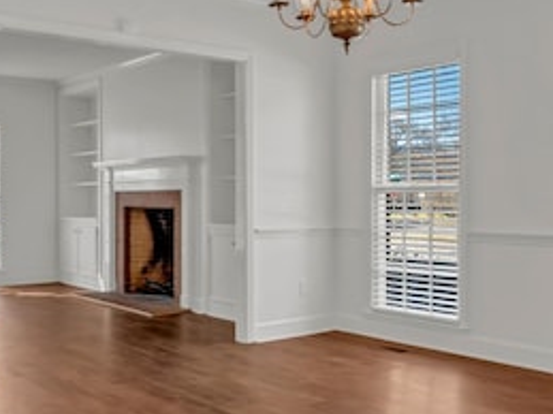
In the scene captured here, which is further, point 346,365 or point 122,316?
point 122,316

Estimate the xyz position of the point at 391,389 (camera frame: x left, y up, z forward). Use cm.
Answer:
(-68, -107, 450)

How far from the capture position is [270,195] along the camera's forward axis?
612cm

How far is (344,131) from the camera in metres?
6.43

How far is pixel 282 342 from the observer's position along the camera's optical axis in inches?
236

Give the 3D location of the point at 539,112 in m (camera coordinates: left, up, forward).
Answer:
(-1.71, 0.61, 5.05)

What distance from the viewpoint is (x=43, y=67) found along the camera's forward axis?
9218 millimetres

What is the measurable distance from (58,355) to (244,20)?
284 cm

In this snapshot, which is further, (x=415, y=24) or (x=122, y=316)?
(x=122, y=316)

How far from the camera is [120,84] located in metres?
8.94

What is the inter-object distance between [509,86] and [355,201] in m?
1.63

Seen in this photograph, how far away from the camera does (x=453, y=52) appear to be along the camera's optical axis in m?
5.55

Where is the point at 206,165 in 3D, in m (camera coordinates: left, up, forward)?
(0.68, 0.40, 7.55)

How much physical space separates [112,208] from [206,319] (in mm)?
2466

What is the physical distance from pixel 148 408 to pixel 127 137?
204 inches

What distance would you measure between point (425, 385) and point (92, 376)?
208cm

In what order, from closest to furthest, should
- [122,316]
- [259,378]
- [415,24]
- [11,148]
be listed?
[259,378], [415,24], [122,316], [11,148]

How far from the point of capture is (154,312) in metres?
7.49

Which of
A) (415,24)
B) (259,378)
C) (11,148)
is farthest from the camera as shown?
(11,148)

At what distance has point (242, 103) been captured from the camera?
19.8ft

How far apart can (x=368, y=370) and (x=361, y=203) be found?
1.68 m

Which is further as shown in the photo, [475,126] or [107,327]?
[107,327]

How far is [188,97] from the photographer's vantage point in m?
7.72
